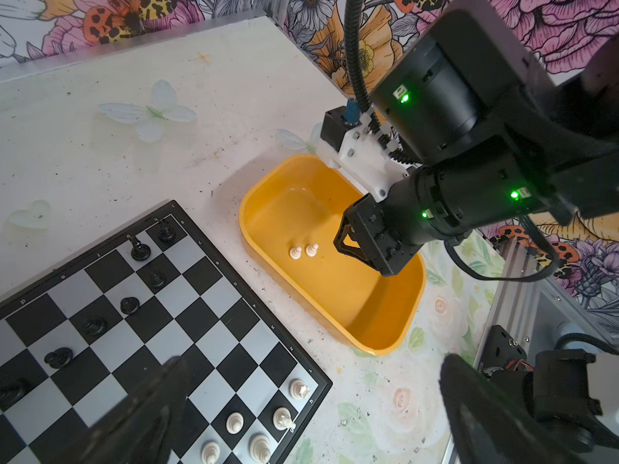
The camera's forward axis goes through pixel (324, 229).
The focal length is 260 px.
Estimate the square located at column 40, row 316's position minus the fingertip point, component-wise along the camera axes x right, y down, z forward, in cm.
-25.4, 3.0, 14.7
